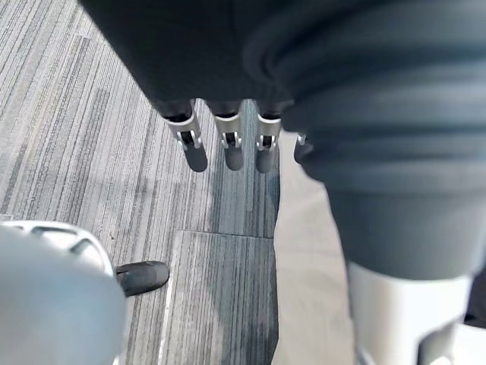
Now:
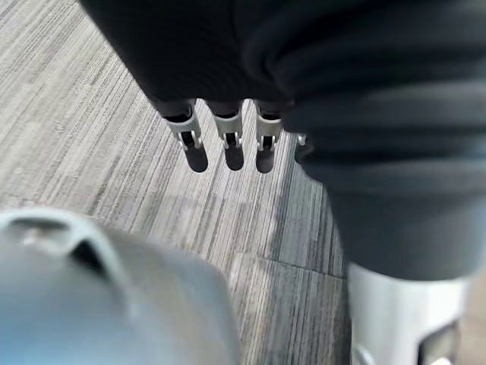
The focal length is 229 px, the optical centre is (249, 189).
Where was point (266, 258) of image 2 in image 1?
[206, 231]
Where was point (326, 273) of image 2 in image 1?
[262, 236]
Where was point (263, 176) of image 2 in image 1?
hidden
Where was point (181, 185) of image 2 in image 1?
[105, 170]
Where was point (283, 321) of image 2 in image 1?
[226, 283]
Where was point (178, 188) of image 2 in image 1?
[103, 174]
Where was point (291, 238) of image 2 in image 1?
[229, 210]
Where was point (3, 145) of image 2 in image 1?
out of view
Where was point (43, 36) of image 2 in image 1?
out of view
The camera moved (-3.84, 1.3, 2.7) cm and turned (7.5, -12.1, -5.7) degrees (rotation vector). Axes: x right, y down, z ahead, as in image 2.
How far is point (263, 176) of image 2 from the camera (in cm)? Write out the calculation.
In image 1: hidden, so can't triangulate
Estimated depth ≈ 56.6 cm
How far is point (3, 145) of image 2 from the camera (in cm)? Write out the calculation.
In image 1: out of view, so can't triangulate
Estimated depth ≈ 47.4 cm
